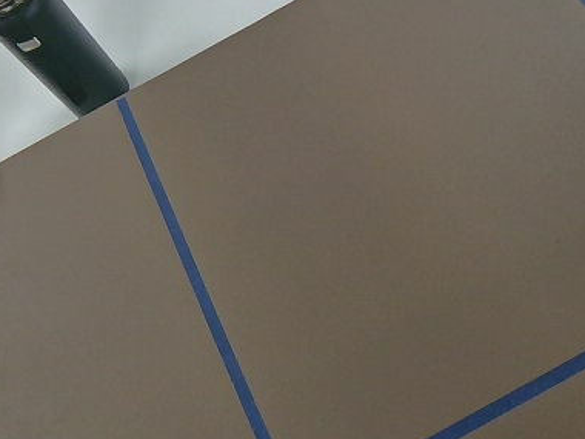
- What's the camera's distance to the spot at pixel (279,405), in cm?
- Close to 53.8 cm.
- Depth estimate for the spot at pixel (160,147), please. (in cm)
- Roughly 64.6 cm.
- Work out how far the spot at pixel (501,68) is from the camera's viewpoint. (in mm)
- The depth is 594 mm.
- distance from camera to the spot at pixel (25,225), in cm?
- Its depth is about 64.7 cm.
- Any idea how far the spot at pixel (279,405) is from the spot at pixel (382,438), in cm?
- approx 7.8 cm
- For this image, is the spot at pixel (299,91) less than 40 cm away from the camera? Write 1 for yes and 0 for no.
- 0
